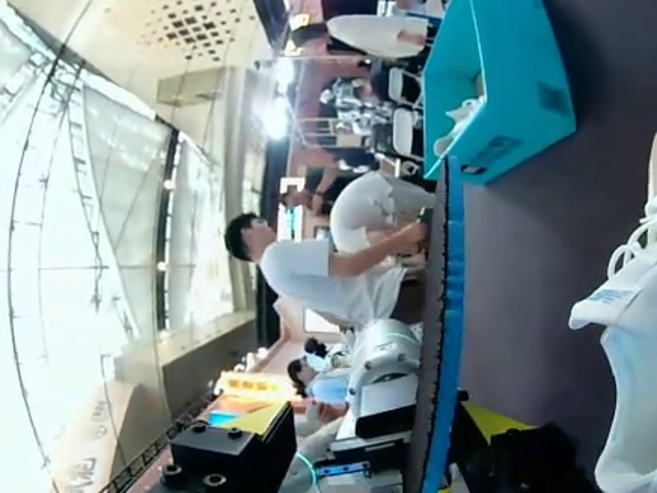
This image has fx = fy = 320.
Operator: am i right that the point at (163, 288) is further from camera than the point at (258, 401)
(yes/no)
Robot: Yes
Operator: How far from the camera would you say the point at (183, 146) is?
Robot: Approximately 18.8 ft
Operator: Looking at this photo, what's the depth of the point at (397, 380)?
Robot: Approximately 0.9 ft
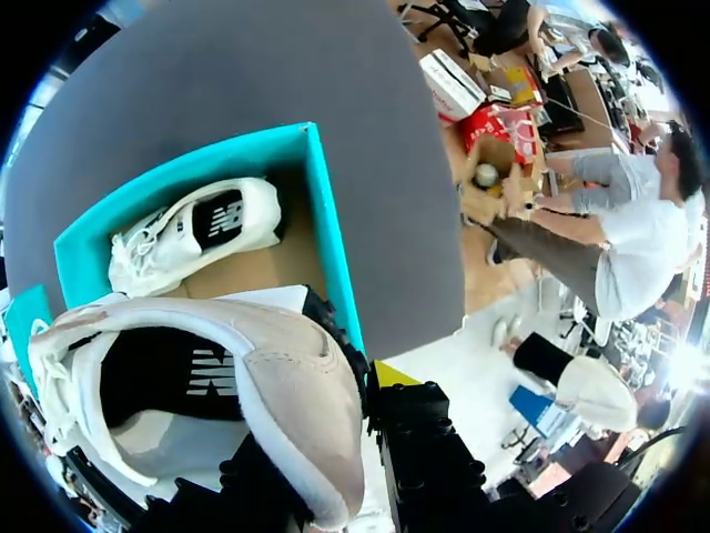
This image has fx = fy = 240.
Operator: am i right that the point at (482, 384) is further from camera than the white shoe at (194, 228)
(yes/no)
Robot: Yes
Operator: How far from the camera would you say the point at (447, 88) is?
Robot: Approximately 2.7 ft
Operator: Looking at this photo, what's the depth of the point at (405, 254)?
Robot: Approximately 1.2 ft
